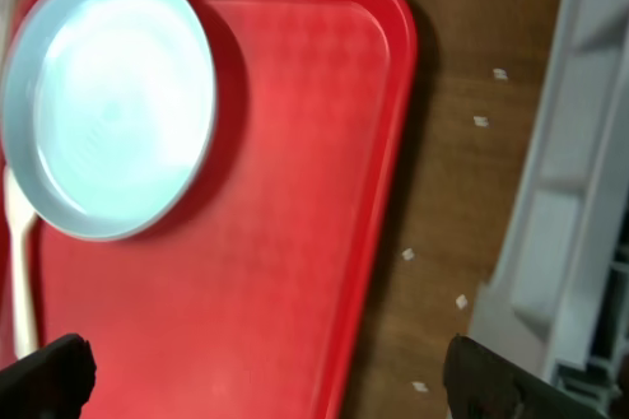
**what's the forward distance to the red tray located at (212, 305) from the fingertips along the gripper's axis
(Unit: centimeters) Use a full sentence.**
Along the gripper's pointing direction, the red tray located at (212, 305) lies ahead of the fingertips by 14.9 cm.

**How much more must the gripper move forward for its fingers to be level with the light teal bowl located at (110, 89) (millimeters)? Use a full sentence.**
The axial distance from the jaws to the light teal bowl located at (110, 89) is 233 mm.

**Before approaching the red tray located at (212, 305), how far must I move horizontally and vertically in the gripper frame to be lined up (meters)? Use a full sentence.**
To line the gripper up with the red tray located at (212, 305) in its own frame, it should move 0.037 m to the left and 0.103 m down.

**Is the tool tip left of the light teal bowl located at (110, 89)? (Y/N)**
N

